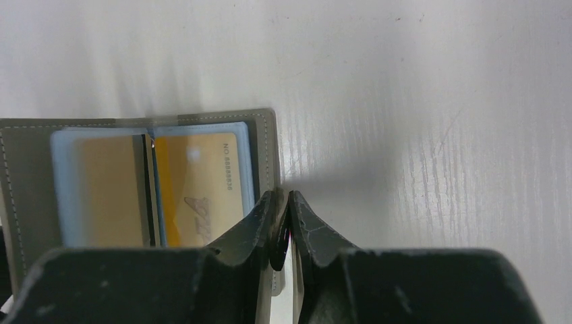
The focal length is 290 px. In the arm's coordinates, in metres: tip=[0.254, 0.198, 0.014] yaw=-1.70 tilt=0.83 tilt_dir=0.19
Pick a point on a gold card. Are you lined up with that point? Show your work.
Gold card: at (197, 158)
Where the gripper would land if lowered straight down: (284, 193)
Offset right in the picture ≈ -0.046 m
Offset up in the picture ≈ 0.018 m
Picture right, in the arm's axes = (cos(yaw), sin(yaw)) = (cos(-1.70), sin(-1.70)) = (-0.129, -0.992)
Picture up, in the arm's axes = (-sin(yaw), cos(yaw)) = (0.992, -0.129)
Move = offset right * picture right + offset up * picture up = -0.046 * (-0.129, -0.992) + 0.018 * (0.992, -0.129) = (0.024, 0.043) m
Target = tip + move = (0.254, 0.198) + (0.024, 0.043) = (0.278, 0.241) m
Length of the move = sqrt(0.024^2 + 0.043^2) = 0.049 m
Lined up (within 0.02 m)? 0.049 >= 0.02, so no
